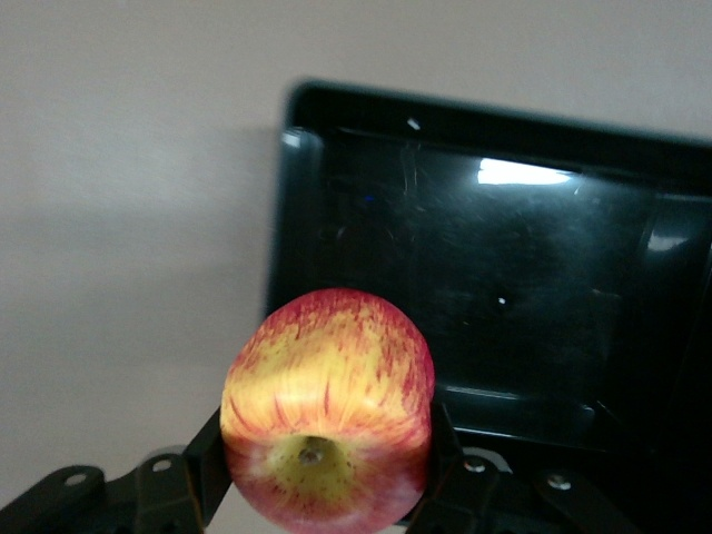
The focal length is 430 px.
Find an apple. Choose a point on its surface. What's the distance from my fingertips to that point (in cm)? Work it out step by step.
Where the fingertips would meet: at (332, 434), depth ~ 16.4 cm
Apple: at (326, 423), depth ~ 11.1 cm
Ahead = object depth - fingertip depth = 11.1 - 16.4 = -5.3 cm
Right of the fingertips ~ 0.2 cm
Down from the fingertips ~ -2.3 cm
Distance = sqrt(ahead**2 + right**2 + down**2) = sqrt((-5.3)**2 + 0.2**2 + (-2.3)**2) = 5.8 cm
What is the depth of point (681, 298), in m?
0.32
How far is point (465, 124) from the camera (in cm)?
23.7
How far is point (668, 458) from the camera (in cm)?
33.4
